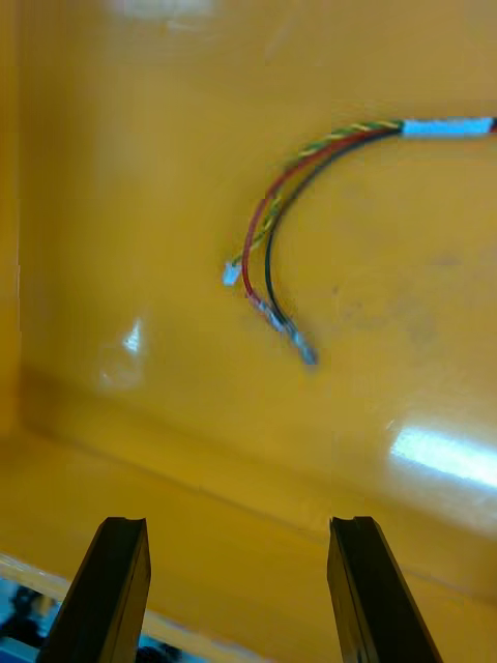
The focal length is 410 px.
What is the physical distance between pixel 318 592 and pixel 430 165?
192 millimetres

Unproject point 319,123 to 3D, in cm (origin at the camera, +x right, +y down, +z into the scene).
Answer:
(2.6, -6.7, 13.0)

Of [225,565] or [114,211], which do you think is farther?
[225,565]

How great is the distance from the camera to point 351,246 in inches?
5.73

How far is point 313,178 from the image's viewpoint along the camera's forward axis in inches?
5.44

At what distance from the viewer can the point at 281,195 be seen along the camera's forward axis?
0.14m

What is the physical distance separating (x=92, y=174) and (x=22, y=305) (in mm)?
74

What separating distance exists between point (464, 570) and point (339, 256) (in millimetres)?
179

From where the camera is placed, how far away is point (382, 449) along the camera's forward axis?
183 millimetres

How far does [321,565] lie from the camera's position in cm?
20.8

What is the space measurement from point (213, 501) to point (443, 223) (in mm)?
174

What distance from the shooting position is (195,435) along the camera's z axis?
20.3 cm

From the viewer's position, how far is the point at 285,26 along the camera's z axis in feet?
0.40

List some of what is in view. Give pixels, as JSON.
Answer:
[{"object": "red-and-yellow cable", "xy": [331, 143]}]

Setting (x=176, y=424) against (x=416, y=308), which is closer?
(x=416, y=308)

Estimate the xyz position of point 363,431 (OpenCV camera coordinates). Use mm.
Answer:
(55, 44, 181)

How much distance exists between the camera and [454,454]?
0.18 meters

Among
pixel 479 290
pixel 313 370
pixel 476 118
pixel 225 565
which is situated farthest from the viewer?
pixel 225 565
